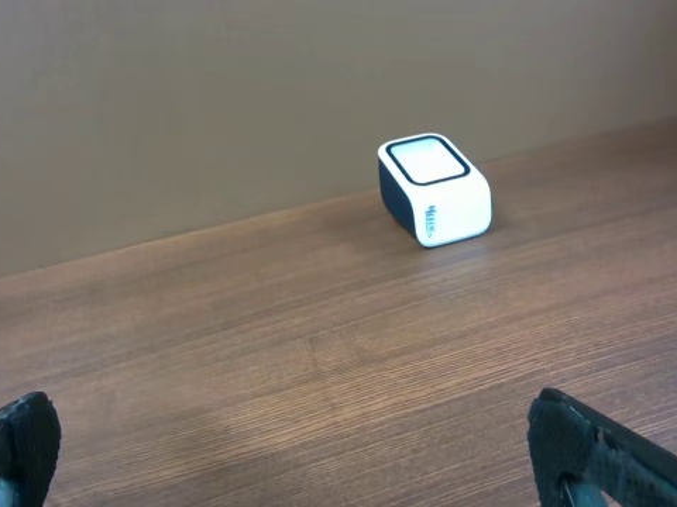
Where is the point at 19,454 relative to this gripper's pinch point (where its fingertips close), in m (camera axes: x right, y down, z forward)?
(-0.046, 0.001, -0.021)

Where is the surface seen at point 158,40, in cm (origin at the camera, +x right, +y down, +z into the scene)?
(-20.2, -24.0, 49.5)

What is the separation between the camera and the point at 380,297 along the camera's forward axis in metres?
0.427

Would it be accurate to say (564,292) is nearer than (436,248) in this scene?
Yes

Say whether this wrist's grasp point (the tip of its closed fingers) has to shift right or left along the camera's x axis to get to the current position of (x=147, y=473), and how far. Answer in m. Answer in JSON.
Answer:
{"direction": "left", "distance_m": 0.113}

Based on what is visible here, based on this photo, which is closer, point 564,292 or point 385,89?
point 564,292

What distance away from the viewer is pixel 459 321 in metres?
0.386

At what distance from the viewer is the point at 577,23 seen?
0.648 metres

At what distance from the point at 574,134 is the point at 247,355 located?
618mm

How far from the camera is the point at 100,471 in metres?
0.287

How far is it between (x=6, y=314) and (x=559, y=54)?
2.542 ft

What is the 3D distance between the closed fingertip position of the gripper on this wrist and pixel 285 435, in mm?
225

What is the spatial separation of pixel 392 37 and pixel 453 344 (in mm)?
403

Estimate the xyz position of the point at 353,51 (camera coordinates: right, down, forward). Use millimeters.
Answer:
(17, -250, 569)

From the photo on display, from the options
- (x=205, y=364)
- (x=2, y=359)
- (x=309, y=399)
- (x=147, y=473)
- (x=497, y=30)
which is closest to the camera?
(x=147, y=473)

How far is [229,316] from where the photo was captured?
42.6 centimetres

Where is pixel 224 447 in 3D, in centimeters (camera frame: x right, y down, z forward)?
(-7.5, 12.8, 29.6)

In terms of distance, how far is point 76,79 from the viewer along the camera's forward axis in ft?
1.594

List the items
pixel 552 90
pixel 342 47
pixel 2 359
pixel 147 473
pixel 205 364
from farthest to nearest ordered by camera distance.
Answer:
1. pixel 552 90
2. pixel 342 47
3. pixel 2 359
4. pixel 205 364
5. pixel 147 473

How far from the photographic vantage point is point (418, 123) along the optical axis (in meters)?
0.639

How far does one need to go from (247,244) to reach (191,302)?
4.77 inches

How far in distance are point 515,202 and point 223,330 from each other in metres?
0.379

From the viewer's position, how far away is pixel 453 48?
608 mm

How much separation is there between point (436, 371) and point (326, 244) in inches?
9.06

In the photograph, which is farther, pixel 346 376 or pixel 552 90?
pixel 552 90

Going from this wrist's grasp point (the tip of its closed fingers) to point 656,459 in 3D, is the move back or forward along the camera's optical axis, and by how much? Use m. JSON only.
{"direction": "back", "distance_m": 0.022}

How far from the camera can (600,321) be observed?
0.370 metres
